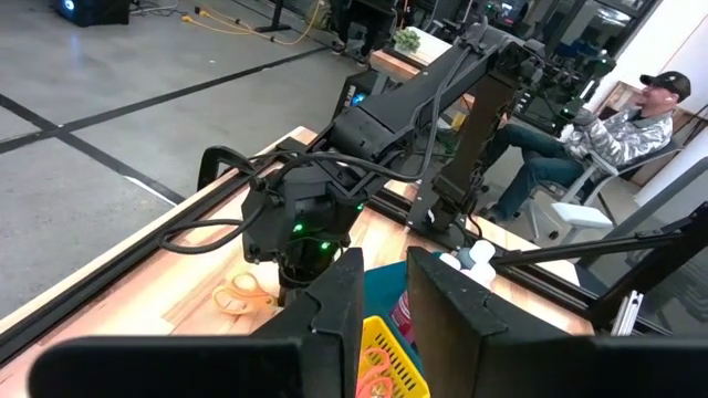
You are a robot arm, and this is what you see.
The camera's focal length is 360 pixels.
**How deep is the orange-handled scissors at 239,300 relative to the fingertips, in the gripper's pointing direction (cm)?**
It's 30.7 cm.

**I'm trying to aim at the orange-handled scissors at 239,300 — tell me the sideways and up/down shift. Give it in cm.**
Move 16.7 cm left and 23.0 cm down.

